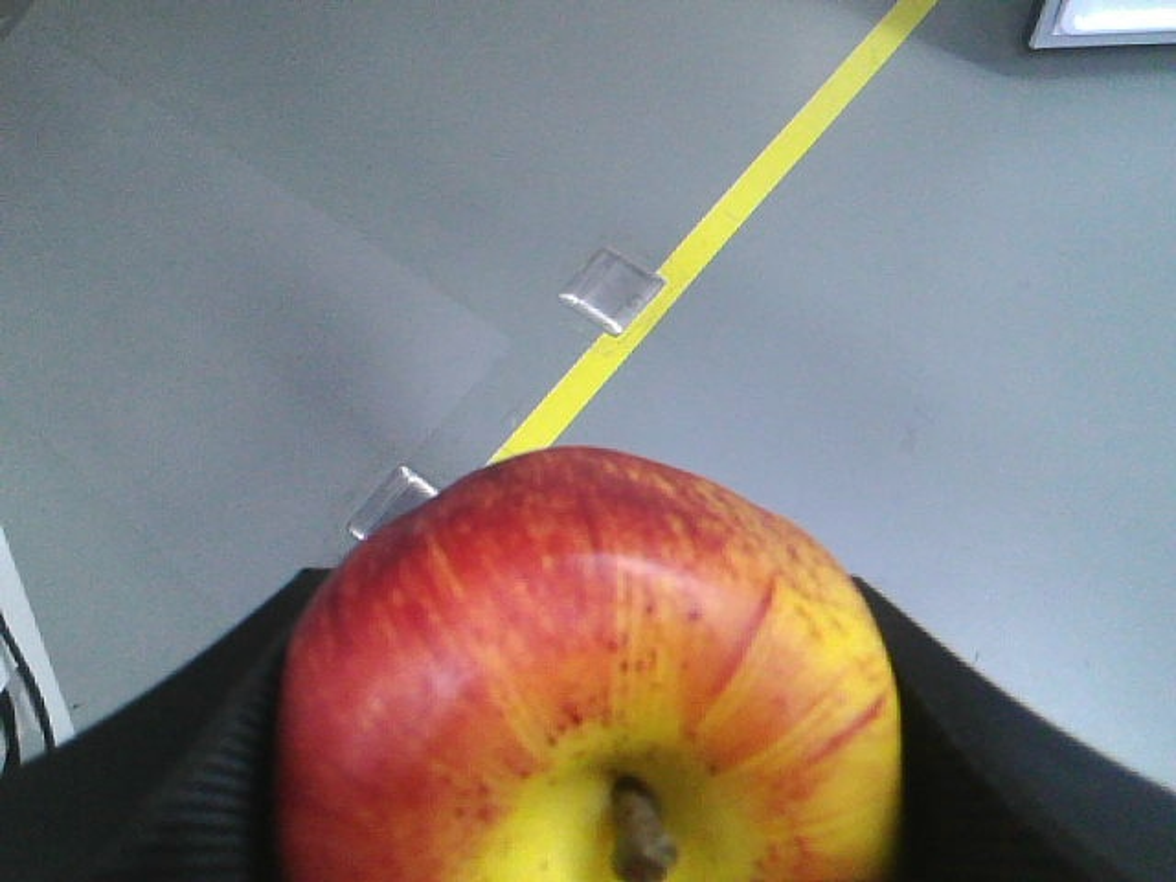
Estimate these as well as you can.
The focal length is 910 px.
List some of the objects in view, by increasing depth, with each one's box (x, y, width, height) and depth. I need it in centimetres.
clear plastic block: [347, 465, 90, 77], 125.4 cm
clear plastic block: [559, 248, 106, 88], 135.7 cm

